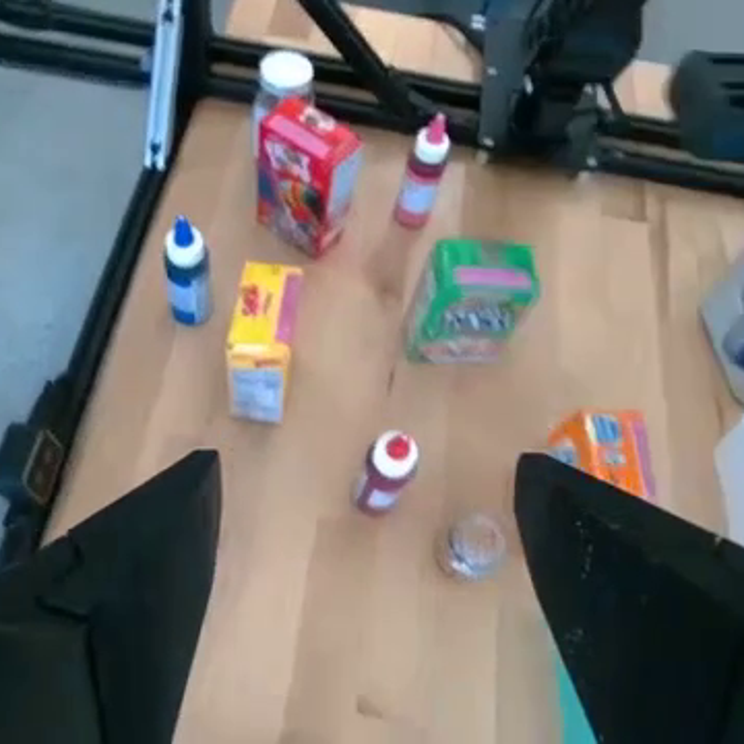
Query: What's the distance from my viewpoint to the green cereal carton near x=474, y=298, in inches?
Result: 19.1 inches.
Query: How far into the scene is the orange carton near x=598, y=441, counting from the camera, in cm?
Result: 41.8 centimeters.
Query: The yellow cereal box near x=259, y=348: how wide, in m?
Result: 0.041 meters.
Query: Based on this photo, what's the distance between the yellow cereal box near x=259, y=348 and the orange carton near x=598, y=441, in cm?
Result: 22.0 centimeters.
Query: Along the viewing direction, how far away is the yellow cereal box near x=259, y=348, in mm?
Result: 430 millimeters.
